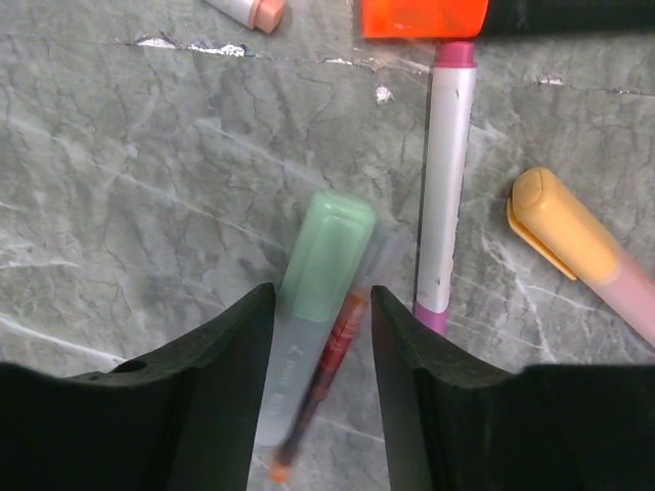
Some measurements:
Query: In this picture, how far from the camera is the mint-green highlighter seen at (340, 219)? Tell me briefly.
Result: Estimated at 12.5 cm.
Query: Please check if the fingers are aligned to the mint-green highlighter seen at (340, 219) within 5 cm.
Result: yep
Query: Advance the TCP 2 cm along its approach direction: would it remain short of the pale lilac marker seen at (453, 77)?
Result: yep
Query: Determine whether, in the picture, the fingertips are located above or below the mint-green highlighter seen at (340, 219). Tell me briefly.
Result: The fingertips appear below the mint-green highlighter seen at (340, 219) in the picture.
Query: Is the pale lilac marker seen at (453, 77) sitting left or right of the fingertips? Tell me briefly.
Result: right
